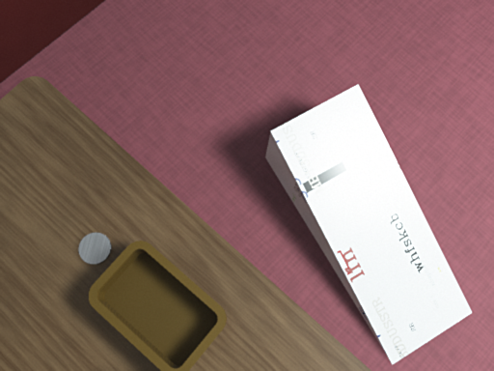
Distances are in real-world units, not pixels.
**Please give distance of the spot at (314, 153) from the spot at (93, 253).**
142 millimeters

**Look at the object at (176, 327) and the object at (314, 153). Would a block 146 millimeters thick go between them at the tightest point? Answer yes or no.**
no

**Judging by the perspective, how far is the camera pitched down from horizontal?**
75°

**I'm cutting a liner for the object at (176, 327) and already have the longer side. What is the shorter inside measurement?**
36 millimeters

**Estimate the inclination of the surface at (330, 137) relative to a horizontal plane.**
17°

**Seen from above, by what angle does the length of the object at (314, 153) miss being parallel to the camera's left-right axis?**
60°

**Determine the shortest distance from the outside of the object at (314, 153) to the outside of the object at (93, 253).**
109 millimeters

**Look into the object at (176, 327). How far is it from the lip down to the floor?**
16 millimeters

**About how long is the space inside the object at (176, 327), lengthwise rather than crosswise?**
60 millimeters

